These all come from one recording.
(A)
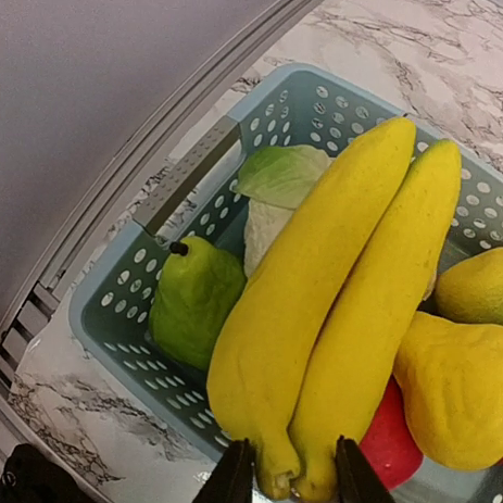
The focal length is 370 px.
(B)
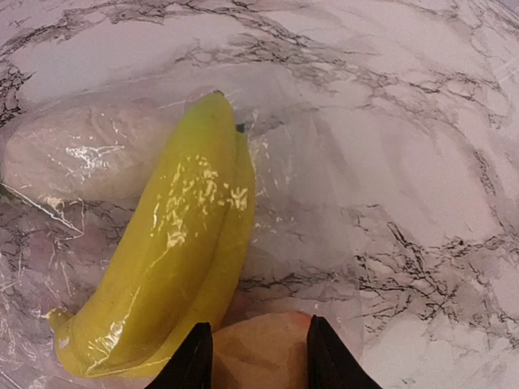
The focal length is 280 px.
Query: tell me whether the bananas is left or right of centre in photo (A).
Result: right
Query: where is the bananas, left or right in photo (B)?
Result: left
